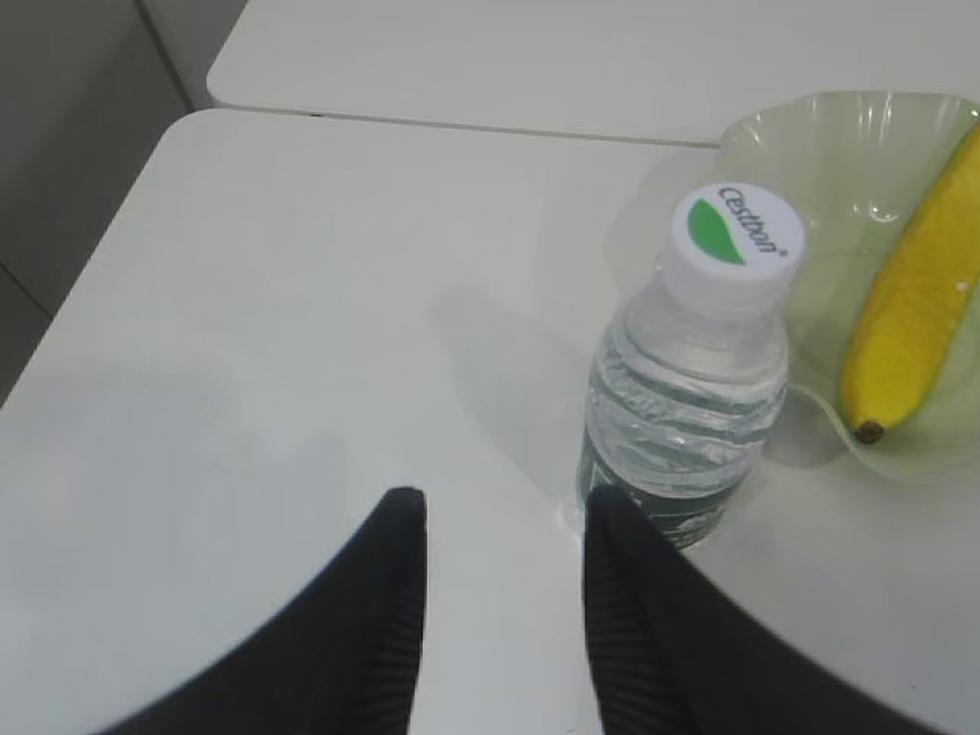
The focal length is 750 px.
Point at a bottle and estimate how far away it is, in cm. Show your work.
Location: (689, 363)
Edge pixels: (613, 316), (783, 398)
Span in pixels = √((783 - 613)² + (398 - 316)²) = 189 px
Actual span ≈ 5.3 cm
Depth = focal length · actual span / span in pixels = 750 · 5.3 / 189 = 21.0 cm
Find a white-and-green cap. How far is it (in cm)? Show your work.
Location: (729, 261)
Edge pixels: (711, 314), (756, 187)
Span in pixels = √((756 - 711)² + (314 - 187)²) = 135 px
Actual span ≈ 3.3 cm
Depth = focal length · actual span / span in pixels = 750 · 3.3 / 135 = 18.3 cm
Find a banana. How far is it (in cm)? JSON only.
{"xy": [916, 302], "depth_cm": 33.7}
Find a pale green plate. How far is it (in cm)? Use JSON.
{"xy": [852, 156], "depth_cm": 39.6}
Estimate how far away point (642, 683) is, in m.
0.08
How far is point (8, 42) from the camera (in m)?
0.97
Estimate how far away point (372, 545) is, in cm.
9.6
